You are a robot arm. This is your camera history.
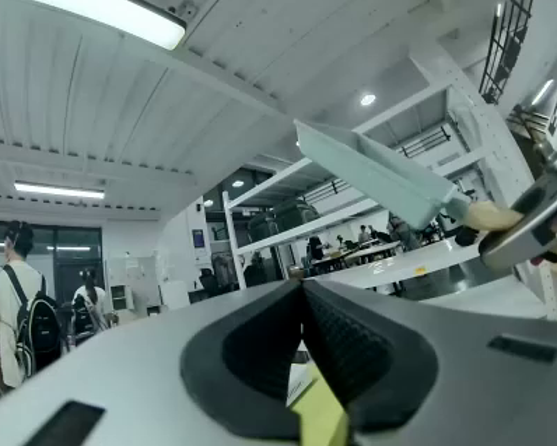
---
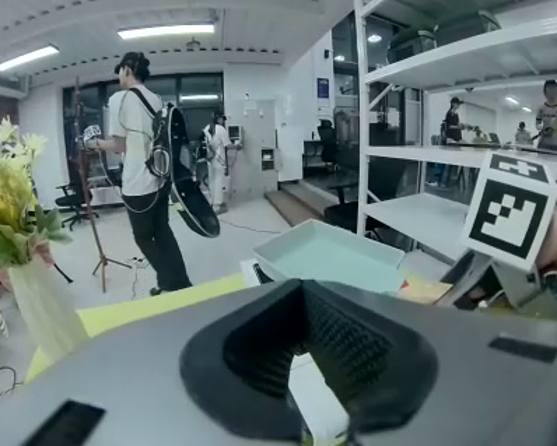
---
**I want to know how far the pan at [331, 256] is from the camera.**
15.0 inches

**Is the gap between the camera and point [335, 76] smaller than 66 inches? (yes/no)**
no

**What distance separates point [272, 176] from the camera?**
154.0 inches

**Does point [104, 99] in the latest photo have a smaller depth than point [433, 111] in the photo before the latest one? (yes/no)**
no

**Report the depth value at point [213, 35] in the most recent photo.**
97.9 inches

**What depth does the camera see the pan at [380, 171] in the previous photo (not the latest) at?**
6.9 inches

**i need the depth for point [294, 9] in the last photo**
65.7 inches

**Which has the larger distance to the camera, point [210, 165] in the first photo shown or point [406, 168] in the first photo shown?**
point [210, 165] in the first photo shown

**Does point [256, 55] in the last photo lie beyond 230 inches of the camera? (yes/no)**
no

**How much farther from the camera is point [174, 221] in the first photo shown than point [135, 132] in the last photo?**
143.9 inches

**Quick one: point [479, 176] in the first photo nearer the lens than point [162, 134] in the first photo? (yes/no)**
yes

